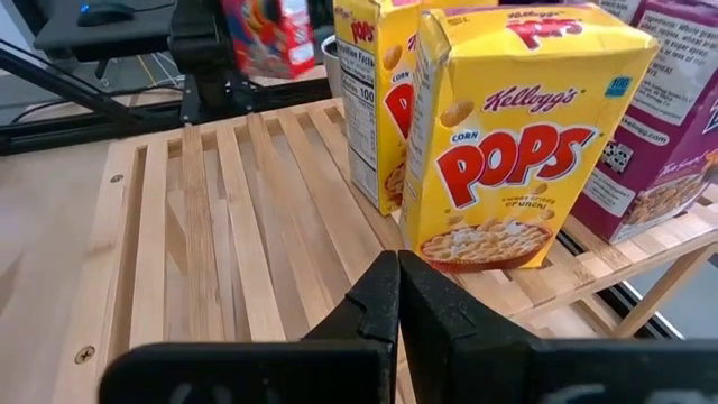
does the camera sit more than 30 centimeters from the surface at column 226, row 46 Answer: Yes.
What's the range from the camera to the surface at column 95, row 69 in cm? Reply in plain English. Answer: The distance from the camera to the surface at column 95, row 69 is 88.8 centimeters.
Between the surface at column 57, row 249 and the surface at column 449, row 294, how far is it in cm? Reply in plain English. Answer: Measured in 3D, the distance from the surface at column 449, row 294 to the surface at column 57, row 249 is 53.9 centimeters.
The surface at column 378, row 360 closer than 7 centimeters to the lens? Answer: Yes.
